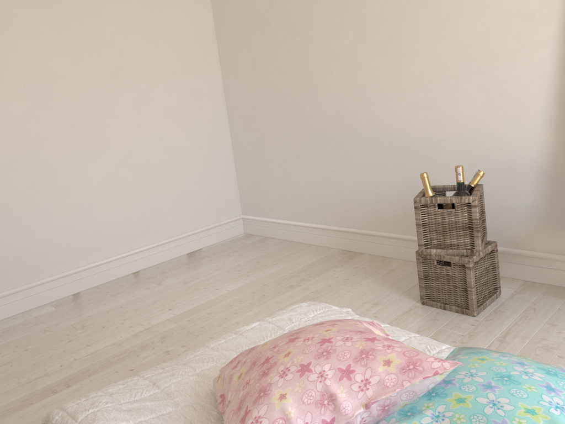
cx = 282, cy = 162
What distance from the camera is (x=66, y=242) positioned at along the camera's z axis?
3.16 metres

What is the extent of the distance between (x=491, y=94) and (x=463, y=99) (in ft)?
0.48

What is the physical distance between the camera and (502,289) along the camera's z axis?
2.40m

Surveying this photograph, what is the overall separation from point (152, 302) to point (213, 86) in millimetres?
1810

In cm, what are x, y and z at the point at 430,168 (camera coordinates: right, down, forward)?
(84, 3, 276)

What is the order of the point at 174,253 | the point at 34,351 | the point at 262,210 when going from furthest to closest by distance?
the point at 262,210
the point at 174,253
the point at 34,351

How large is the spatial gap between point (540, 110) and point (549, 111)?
41 millimetres

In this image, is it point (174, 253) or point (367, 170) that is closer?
point (367, 170)

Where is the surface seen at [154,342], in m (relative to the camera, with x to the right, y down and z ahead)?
(-0.62, 0.86, 2.34)

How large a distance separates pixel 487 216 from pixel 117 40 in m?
2.63

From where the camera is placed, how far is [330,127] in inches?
128

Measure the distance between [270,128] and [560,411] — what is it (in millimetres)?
3166

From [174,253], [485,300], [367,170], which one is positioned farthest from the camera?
[174,253]

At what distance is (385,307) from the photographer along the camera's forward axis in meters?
2.37

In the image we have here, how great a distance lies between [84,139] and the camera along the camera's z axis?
127 inches

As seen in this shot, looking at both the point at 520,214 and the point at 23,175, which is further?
the point at 23,175

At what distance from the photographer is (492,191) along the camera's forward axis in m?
2.52

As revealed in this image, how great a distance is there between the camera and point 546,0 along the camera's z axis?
85.8 inches

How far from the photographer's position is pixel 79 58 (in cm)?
321

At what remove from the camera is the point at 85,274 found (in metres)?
3.23

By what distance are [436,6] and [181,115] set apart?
6.65 feet

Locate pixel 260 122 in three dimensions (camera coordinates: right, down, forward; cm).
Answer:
(-17, -31, 375)

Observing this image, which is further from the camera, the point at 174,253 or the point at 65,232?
the point at 174,253
